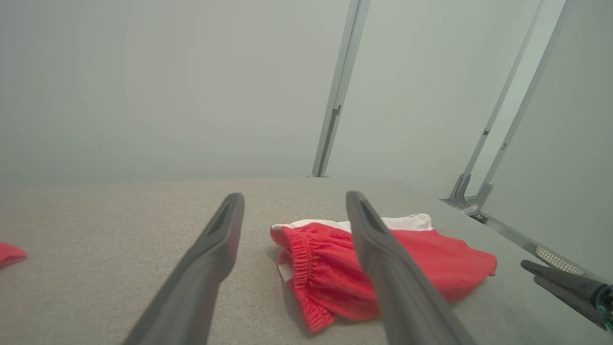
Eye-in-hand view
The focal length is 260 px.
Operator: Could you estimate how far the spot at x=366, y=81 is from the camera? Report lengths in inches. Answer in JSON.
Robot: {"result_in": 35.4}
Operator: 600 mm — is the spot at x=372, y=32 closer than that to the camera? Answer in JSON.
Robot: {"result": false}
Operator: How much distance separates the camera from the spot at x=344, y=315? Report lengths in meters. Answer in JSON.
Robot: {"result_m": 0.239}
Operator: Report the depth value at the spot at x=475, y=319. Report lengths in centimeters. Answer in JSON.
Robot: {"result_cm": 29.3}
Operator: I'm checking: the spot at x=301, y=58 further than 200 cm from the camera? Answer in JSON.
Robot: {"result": false}
